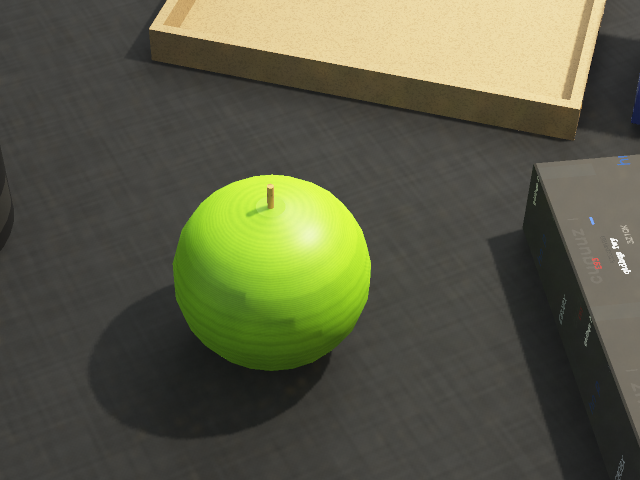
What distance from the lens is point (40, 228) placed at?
56.6 cm

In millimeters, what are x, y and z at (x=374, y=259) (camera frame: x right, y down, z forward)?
(23, 8, 556)

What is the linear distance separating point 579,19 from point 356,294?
0.260 meters

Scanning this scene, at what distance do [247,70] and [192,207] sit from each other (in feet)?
0.305

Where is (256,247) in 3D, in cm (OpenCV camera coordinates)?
(-2.3, 0.3, 46.8)

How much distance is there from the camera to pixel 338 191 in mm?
585

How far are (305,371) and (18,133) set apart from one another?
19.4 centimetres

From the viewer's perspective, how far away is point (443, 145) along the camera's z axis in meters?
0.607

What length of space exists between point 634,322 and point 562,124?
0.493ft

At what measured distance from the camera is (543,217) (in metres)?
0.535

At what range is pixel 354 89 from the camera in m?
0.626

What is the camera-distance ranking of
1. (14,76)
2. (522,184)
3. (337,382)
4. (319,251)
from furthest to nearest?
(14,76) → (522,184) → (337,382) → (319,251)

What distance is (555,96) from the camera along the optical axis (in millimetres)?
628

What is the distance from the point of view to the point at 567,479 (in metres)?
0.479

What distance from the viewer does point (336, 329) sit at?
1.584 feet

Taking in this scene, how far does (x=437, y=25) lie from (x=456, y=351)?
0.212 metres

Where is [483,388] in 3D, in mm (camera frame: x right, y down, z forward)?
(63, 57, 508)

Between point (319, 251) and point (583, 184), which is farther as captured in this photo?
point (583, 184)

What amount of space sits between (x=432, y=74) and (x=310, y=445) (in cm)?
22.5

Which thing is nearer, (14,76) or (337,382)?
(337,382)

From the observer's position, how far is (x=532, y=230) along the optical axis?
1.815 feet

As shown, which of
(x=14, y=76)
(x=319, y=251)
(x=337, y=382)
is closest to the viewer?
(x=319, y=251)

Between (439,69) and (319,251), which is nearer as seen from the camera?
(319,251)
